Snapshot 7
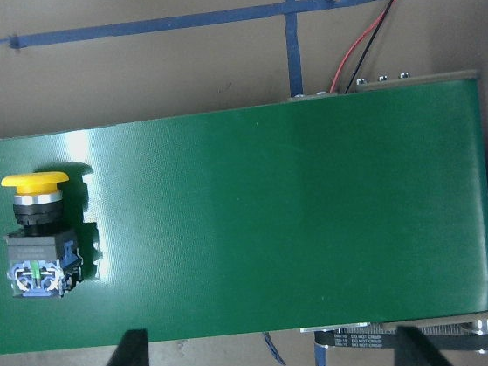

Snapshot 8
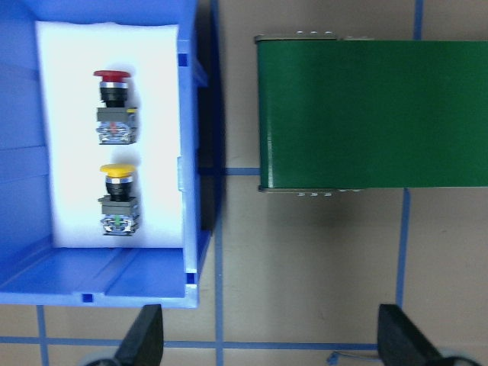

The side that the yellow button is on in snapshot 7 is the left.
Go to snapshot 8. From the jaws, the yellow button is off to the left as seen in the photo.
